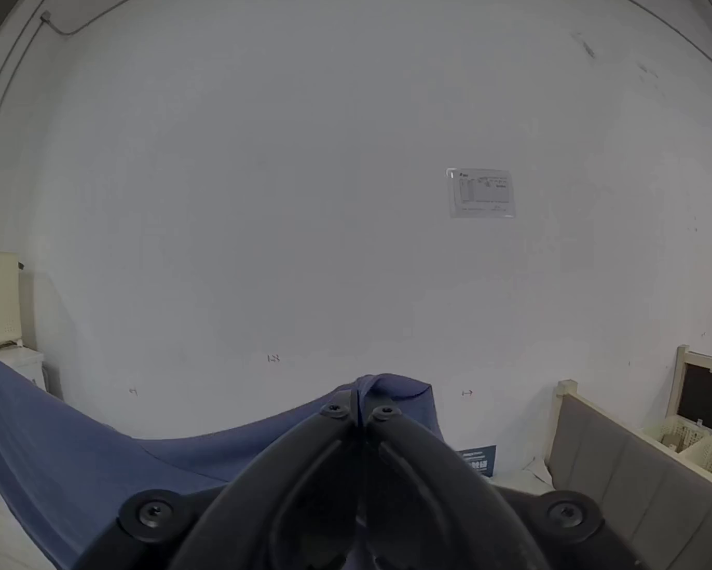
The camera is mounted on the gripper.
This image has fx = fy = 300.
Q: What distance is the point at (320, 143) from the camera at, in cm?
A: ~87.4 cm.
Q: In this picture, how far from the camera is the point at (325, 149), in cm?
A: ~87.4 cm.
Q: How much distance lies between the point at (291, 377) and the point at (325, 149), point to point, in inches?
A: ~28.8 in.
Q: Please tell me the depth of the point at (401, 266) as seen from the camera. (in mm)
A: ~869 mm.
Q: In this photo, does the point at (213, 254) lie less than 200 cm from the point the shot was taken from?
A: Yes.
